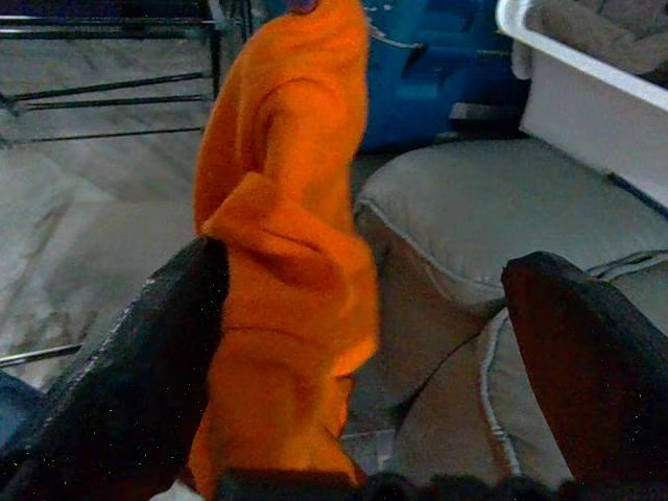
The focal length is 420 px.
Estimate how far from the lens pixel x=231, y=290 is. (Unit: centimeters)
8.4
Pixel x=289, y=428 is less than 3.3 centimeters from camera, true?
No.
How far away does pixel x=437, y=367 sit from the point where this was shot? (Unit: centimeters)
49.1
